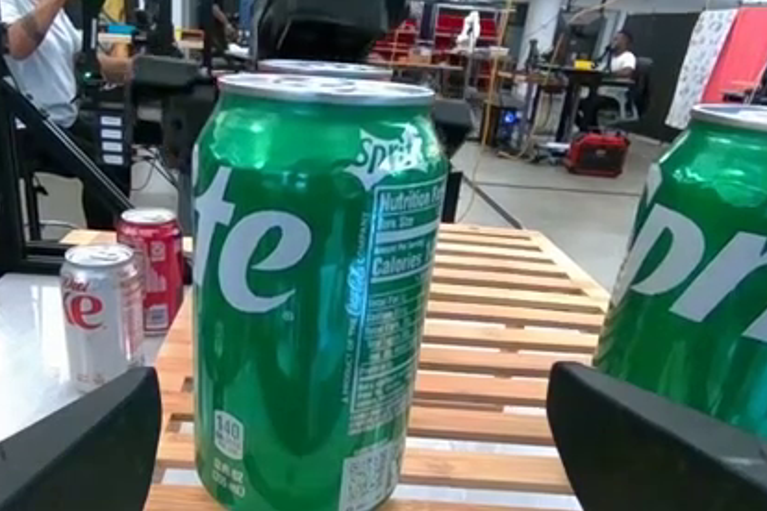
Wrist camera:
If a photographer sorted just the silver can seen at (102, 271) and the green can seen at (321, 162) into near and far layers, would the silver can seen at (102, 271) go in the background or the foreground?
the background

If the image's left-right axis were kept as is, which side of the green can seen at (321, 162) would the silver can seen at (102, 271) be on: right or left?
left

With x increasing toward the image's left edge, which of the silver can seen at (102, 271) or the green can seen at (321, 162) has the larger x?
the silver can

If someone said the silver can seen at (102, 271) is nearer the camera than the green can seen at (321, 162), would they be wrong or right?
wrong

